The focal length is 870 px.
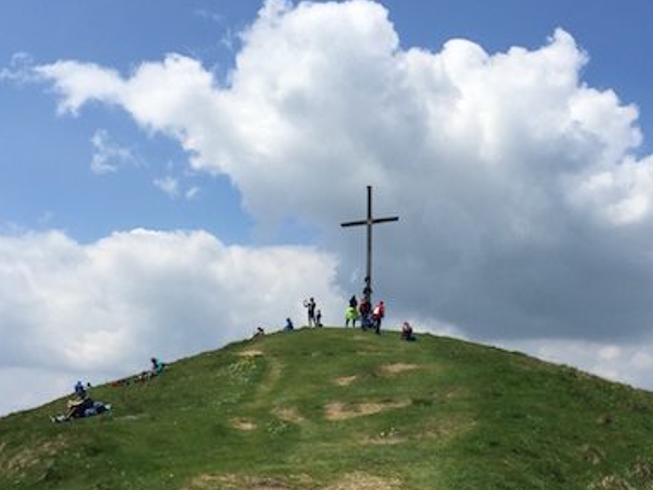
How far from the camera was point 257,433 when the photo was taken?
38.0 meters

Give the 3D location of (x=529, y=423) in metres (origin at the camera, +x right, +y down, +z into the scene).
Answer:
(8.89, 7.80, 37.69)

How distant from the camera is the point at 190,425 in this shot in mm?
39459

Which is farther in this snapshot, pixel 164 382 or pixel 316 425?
pixel 164 382

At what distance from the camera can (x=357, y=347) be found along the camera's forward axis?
54946 millimetres

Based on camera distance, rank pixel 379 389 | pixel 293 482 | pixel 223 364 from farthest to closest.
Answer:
1. pixel 223 364
2. pixel 379 389
3. pixel 293 482

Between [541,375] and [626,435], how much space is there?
982 cm

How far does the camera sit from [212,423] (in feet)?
131

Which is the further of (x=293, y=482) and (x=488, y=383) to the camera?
(x=488, y=383)

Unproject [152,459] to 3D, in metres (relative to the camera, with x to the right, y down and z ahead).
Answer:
(-6.78, 8.38, 34.42)

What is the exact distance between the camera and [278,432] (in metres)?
38.1

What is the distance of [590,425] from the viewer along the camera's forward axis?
3884 cm

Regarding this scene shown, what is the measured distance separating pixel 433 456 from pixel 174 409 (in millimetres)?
16453

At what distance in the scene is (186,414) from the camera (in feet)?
137

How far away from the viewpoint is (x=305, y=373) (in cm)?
4966

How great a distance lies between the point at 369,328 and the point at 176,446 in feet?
93.1

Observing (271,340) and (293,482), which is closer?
(293,482)

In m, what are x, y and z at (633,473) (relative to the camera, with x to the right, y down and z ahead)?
(11.72, 8.73, 32.75)

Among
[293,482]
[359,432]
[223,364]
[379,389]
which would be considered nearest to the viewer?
[293,482]

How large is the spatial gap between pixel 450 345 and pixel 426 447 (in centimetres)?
2362

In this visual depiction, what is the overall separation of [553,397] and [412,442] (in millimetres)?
11178

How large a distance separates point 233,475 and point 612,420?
18.9 meters

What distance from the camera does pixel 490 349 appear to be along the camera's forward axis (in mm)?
58819
